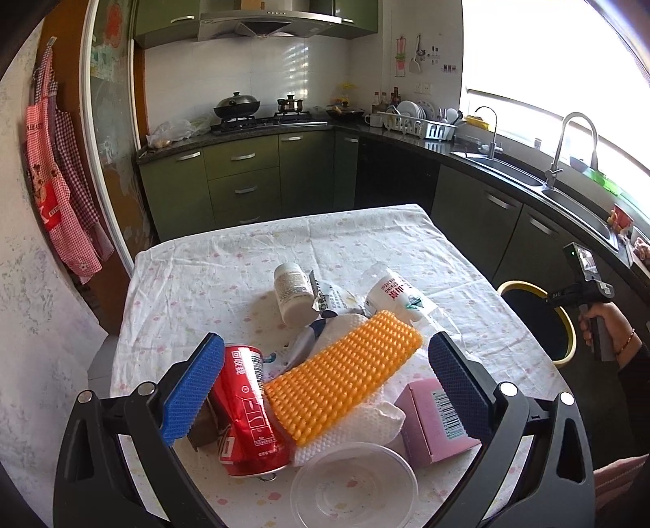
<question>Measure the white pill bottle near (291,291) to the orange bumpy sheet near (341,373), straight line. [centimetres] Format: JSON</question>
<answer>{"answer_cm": 13.2}</answer>
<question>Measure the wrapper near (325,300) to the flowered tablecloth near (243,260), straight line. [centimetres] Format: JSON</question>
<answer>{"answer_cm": 20.3}</answer>
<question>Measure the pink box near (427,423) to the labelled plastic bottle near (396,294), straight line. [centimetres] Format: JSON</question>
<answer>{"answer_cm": 14.2}</answer>
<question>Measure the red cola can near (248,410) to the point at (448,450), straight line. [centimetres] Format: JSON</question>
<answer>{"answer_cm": 15.6}</answer>
